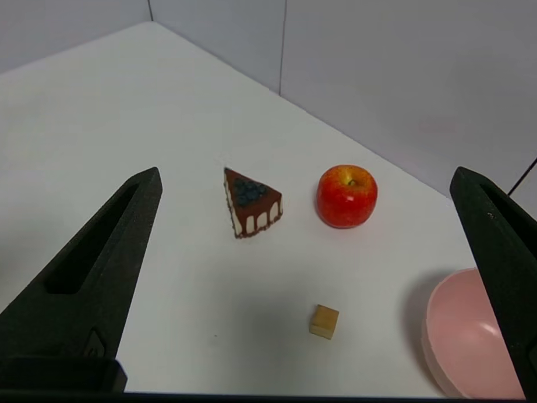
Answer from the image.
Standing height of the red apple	71 mm.
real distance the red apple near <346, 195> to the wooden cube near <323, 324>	154 mm.
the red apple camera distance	459 mm.
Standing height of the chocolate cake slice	49 mm.
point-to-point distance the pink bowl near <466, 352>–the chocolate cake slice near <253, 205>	284 mm.
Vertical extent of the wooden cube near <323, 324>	25 mm.
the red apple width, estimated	74 mm.
